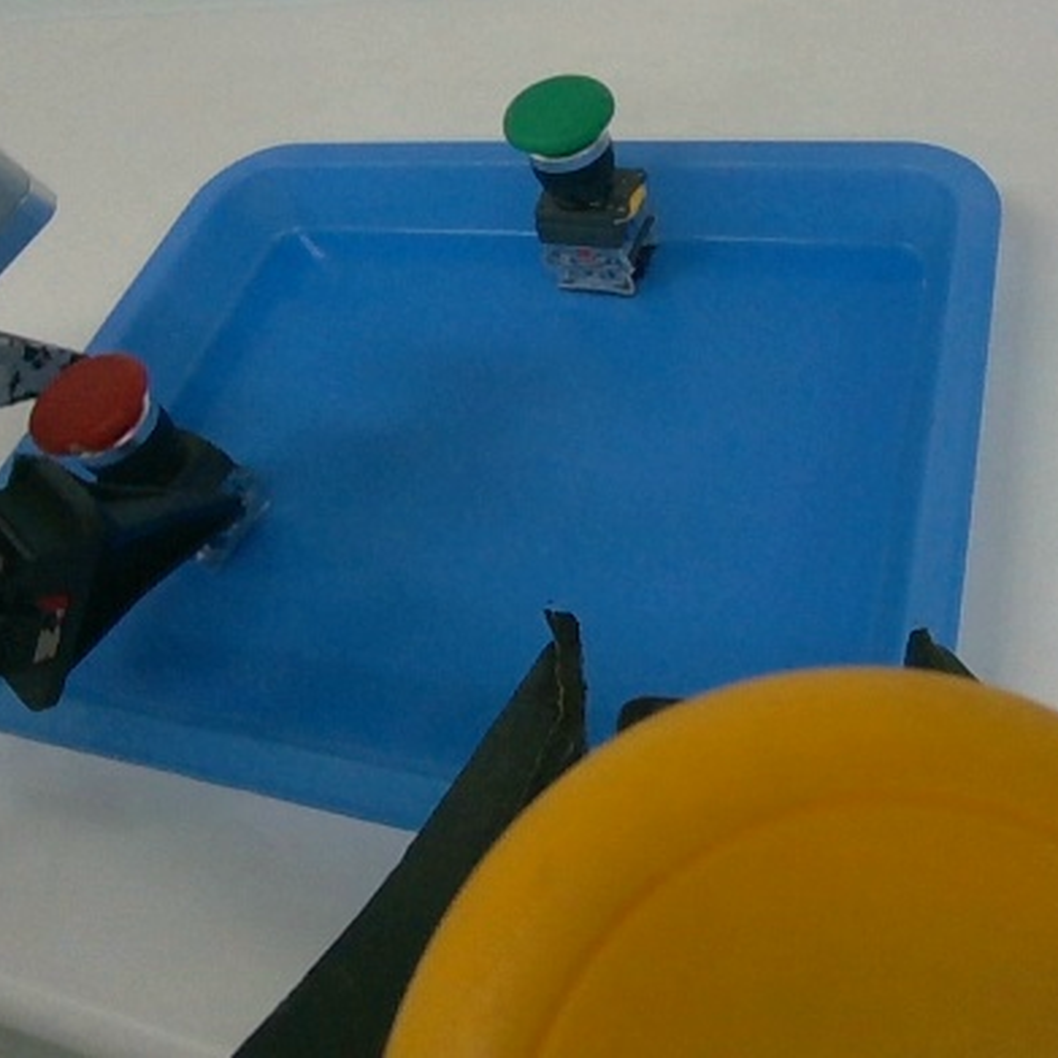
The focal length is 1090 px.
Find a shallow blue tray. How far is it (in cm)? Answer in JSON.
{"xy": [721, 464], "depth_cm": 34.9}
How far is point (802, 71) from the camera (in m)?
0.47
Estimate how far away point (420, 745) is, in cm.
31.3
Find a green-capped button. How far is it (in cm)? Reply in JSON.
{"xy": [558, 117], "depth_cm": 35.4}
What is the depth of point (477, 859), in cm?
7.4
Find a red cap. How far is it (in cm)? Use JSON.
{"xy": [90, 409], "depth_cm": 32.0}
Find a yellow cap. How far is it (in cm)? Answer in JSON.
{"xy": [818, 861], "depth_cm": 6.4}
